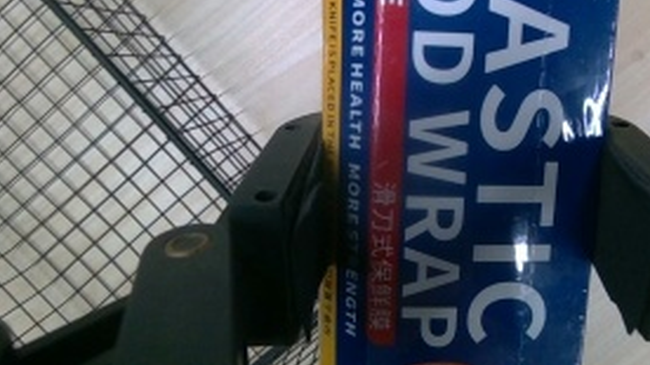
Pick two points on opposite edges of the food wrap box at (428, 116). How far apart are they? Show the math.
Actual size ≈ 4.3 cm
Opposite edges: (324, 116), (607, 117)
Size in pixels = √((607 − 324)² + (117 − 116)²) = 283 px
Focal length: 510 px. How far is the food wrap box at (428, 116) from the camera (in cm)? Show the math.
Depth = focal length × actual size / size in pixels = 510 × 4.3 / 283 = 7.7 cm
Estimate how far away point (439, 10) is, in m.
0.073
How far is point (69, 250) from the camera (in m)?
0.271
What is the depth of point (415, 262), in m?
0.080
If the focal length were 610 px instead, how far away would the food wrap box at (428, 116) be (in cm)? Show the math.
Depth = focal length × actual size / size in pixels = 610 × 4.3 / 283 = 9.3 cm
